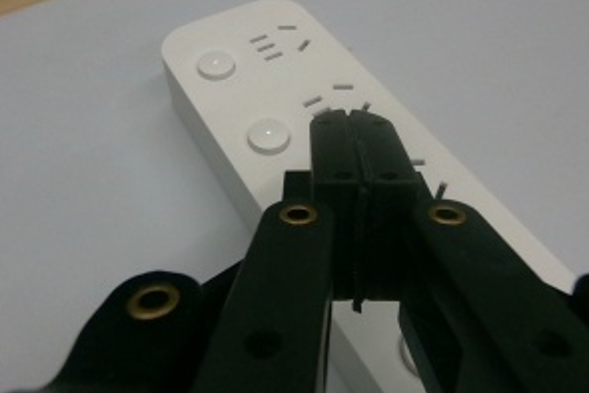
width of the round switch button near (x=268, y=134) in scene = 14 mm
